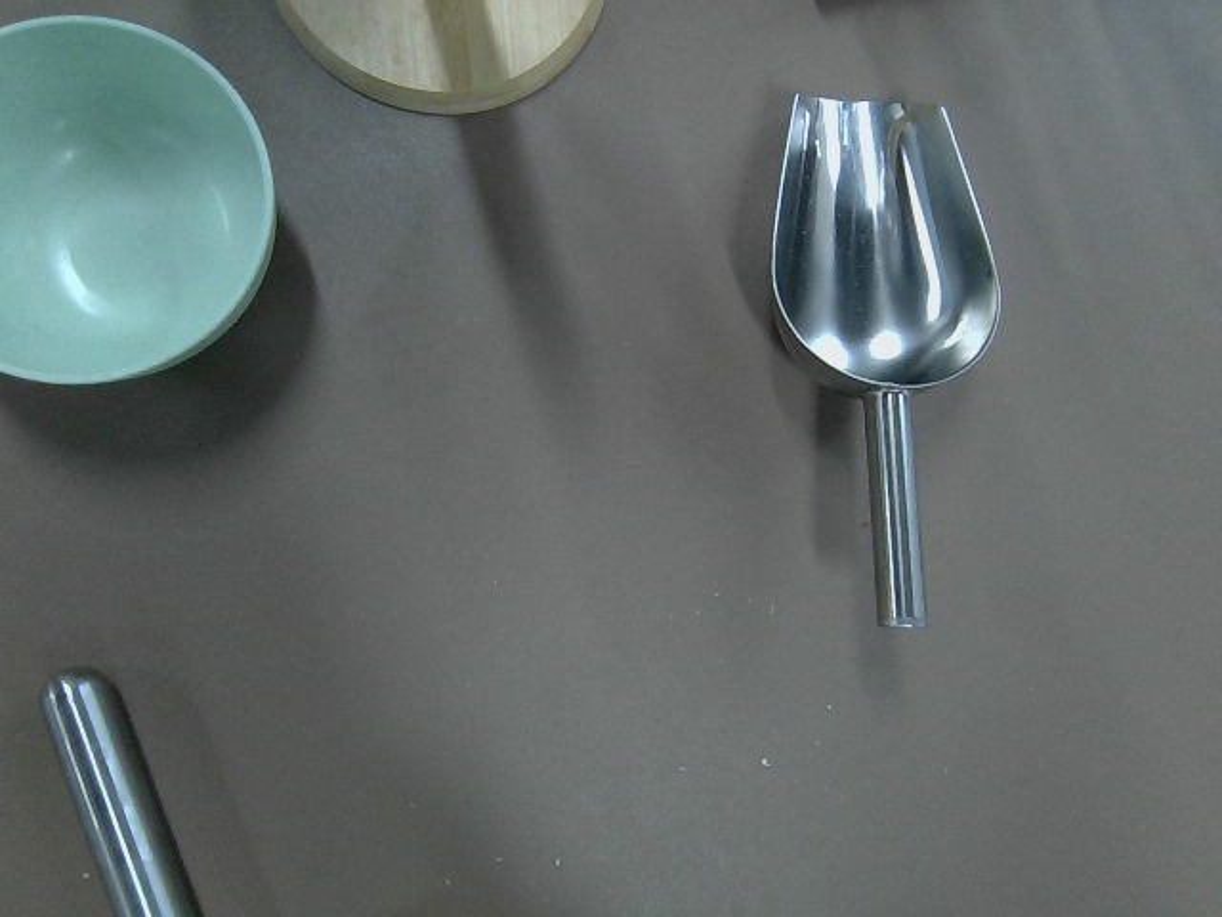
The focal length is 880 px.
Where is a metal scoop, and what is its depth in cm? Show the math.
Position in the image: (884, 276)
Opposite edges: (886, 102), (886, 625)
Apparent size = 625 - 102 = 523 px
Real size ≈ 23.0 cm
Distance from the camera = focal length × real size / apparent size = 880 × 23.0 / 523 = 38.7 cm
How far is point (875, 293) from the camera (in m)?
0.378
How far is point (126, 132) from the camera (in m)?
0.352
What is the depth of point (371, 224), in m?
0.379
